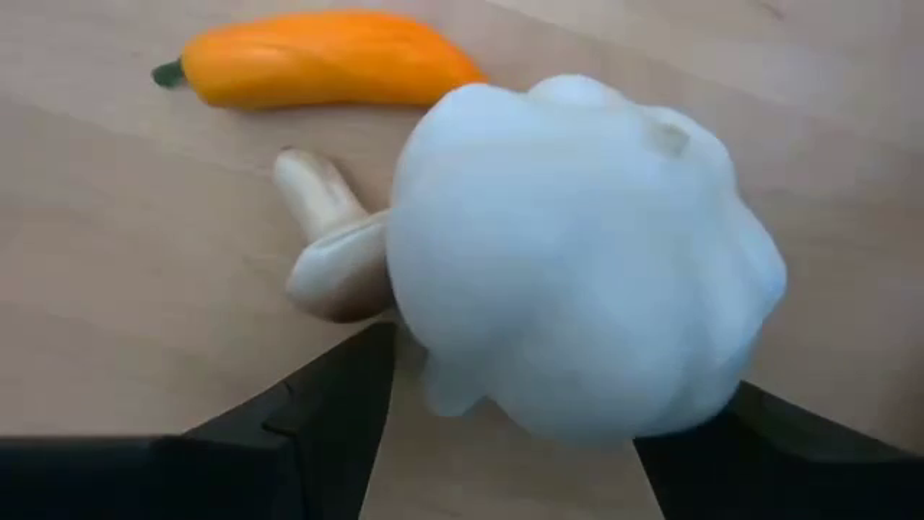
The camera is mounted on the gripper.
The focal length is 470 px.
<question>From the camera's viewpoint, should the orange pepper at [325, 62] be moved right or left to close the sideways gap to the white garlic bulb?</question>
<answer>Right.</answer>
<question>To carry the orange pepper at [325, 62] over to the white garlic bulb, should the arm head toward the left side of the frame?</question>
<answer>No.</answer>
